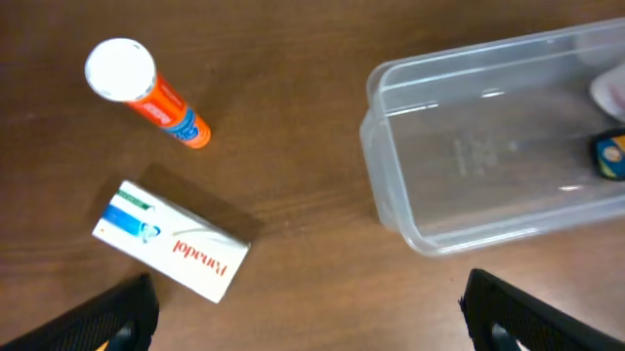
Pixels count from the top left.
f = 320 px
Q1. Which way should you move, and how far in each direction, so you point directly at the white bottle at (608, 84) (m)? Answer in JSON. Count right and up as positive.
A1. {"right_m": 0.287, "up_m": 0.019}

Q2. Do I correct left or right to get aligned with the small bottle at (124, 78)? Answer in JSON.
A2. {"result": "left"}

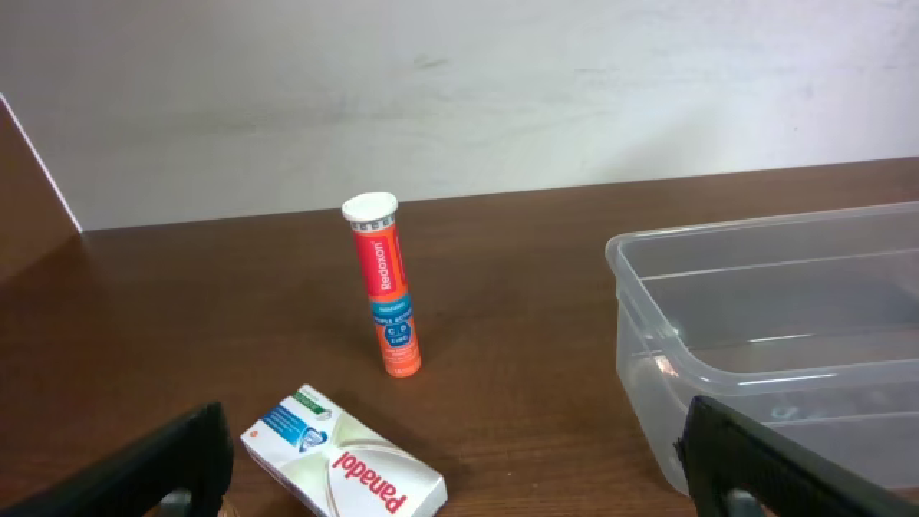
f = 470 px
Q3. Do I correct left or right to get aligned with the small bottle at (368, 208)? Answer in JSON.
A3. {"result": "left"}

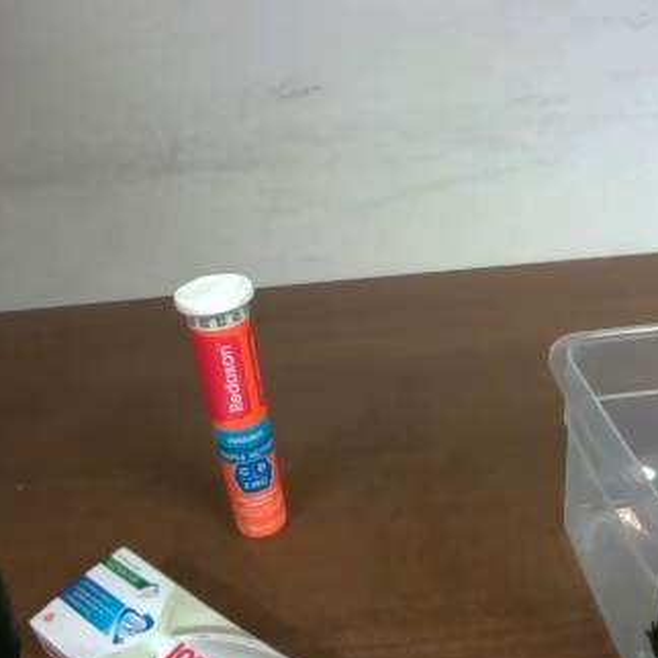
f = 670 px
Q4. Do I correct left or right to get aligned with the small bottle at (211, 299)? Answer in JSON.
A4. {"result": "left"}

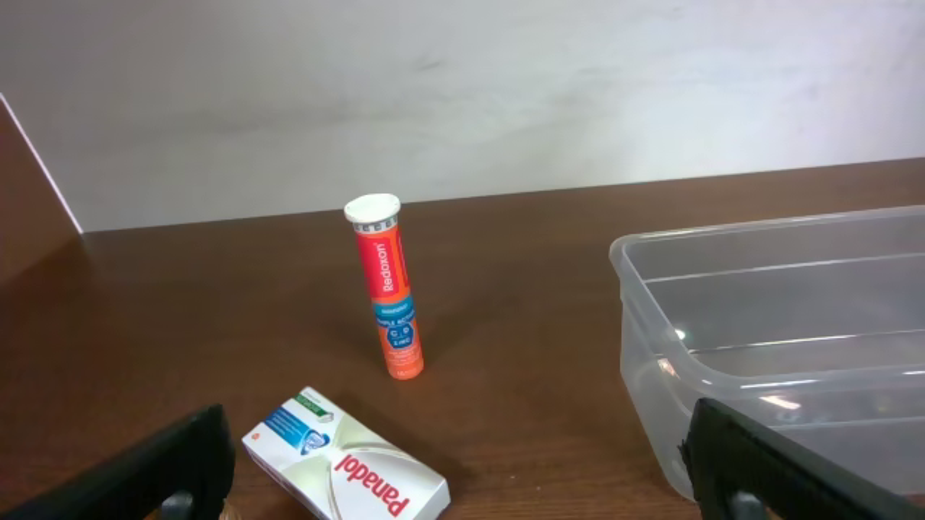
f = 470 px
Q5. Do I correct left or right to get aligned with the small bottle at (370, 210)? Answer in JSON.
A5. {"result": "left"}

